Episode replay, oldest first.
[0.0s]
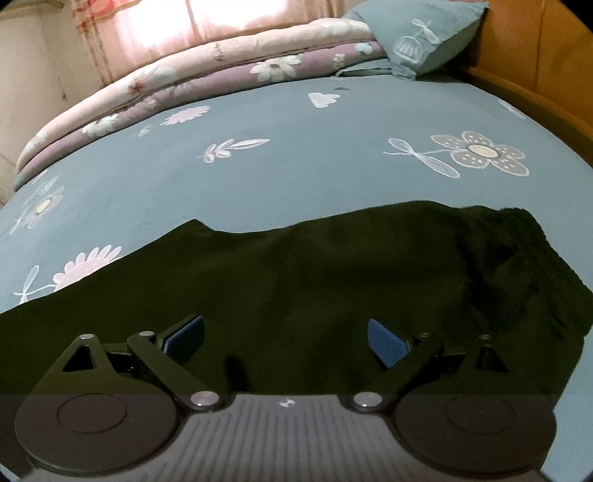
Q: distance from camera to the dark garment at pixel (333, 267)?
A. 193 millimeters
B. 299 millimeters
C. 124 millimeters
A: A
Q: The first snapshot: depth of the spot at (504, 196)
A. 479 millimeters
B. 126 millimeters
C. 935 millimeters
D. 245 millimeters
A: D
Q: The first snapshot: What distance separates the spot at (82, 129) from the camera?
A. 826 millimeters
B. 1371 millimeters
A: A
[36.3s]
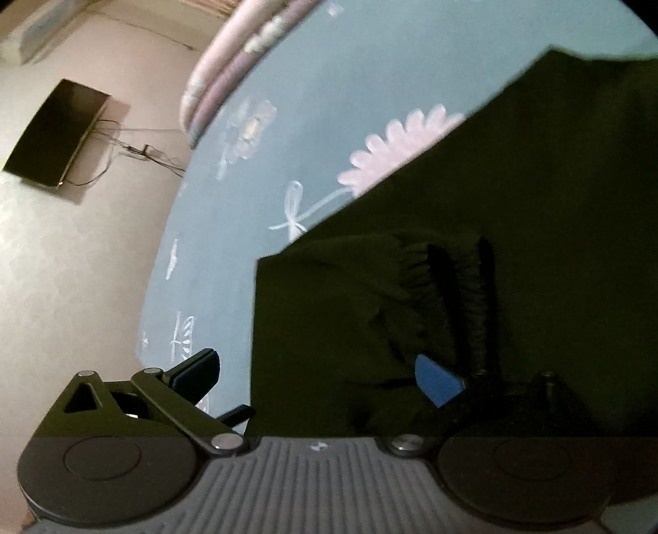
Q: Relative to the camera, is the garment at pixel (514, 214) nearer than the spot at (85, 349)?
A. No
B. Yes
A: B
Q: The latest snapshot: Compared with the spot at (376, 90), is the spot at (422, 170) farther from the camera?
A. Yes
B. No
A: B
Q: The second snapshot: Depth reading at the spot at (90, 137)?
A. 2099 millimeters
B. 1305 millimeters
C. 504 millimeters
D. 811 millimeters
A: B
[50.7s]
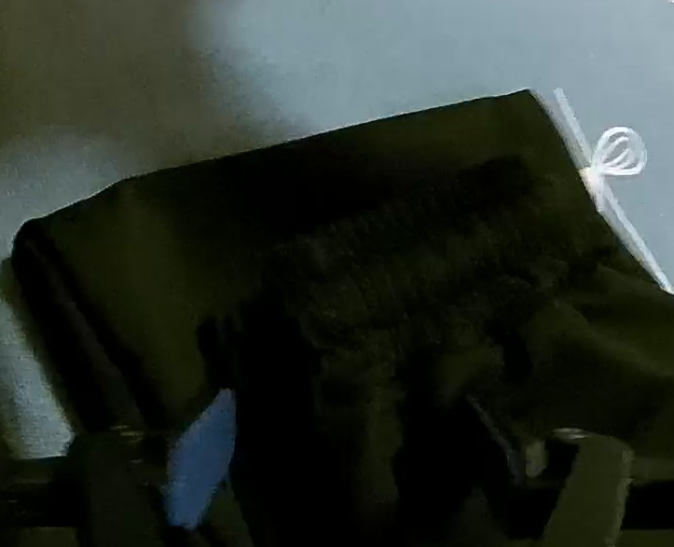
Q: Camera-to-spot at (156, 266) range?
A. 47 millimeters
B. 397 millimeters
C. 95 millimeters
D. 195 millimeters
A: D
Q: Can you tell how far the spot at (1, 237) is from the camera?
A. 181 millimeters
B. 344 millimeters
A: A
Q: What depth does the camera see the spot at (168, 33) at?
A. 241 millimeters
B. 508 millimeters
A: A
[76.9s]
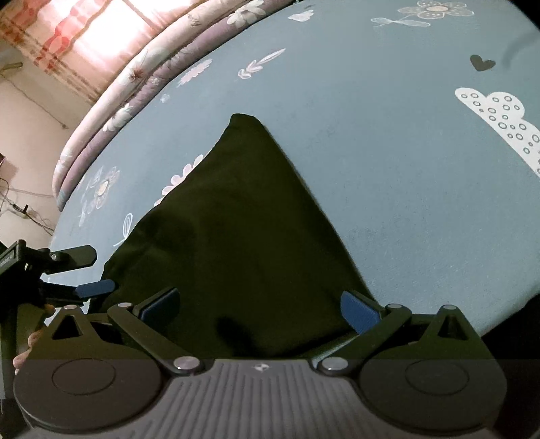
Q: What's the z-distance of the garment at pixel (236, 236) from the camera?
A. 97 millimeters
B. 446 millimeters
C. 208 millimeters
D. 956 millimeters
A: C
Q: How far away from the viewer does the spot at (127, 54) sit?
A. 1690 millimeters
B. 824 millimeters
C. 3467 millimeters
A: A
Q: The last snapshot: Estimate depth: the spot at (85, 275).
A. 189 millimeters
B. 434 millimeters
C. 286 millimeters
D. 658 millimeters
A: B
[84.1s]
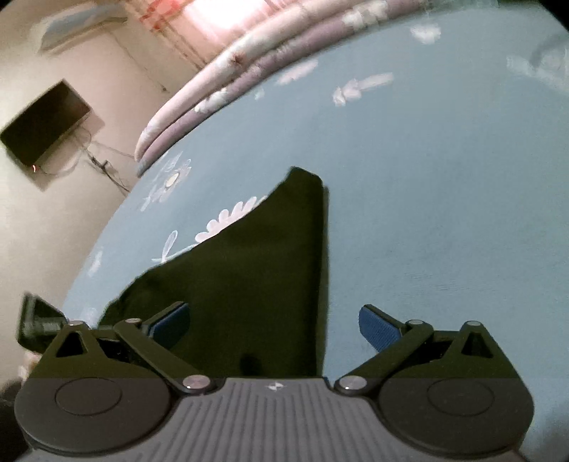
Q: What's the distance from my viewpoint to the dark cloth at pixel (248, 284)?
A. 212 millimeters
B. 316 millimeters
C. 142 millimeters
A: A
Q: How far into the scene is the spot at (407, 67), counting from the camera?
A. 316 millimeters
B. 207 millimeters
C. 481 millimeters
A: A
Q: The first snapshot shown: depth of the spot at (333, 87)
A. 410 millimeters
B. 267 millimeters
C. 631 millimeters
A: C
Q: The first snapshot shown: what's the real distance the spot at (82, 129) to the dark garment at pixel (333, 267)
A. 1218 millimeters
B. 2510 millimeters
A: A
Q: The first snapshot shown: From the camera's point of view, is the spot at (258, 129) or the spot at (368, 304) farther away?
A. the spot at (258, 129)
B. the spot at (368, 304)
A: A
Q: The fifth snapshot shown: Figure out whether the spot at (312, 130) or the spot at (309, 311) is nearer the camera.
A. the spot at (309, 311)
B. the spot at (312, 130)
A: A
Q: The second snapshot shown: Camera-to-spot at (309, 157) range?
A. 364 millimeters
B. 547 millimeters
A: A
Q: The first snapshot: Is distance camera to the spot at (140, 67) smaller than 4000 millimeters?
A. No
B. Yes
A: B
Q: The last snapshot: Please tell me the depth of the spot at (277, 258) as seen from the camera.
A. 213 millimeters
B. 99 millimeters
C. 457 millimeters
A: A
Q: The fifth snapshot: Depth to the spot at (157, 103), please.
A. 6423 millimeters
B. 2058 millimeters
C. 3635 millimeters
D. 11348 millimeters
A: B
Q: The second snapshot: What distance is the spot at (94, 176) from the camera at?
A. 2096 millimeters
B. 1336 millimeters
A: B
